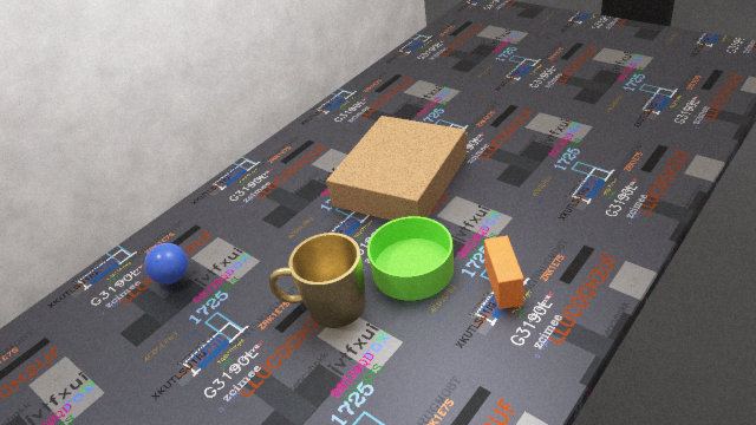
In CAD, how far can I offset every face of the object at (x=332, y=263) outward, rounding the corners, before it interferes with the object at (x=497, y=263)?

15.4 cm.

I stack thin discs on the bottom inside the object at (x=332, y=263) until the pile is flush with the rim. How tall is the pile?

8.4 cm.

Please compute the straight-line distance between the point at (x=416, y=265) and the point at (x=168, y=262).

33.0 cm.

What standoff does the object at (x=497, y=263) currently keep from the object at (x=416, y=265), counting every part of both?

3.9 cm.

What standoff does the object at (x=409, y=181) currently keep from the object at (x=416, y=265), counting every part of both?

2.5 cm.

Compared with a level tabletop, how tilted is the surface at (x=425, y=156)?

0°.

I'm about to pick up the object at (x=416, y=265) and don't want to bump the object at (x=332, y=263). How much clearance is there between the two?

1.5 cm.

